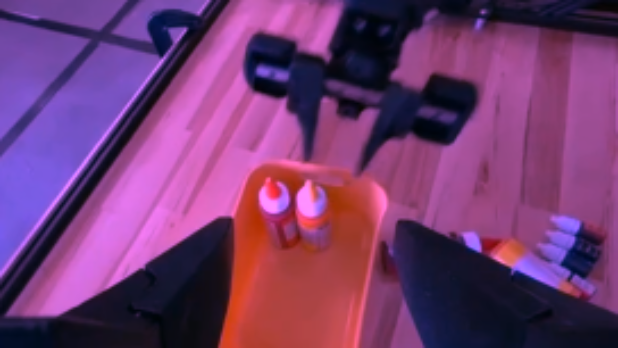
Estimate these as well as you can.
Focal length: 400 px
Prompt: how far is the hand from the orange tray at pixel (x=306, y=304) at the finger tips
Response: 0.333 metres

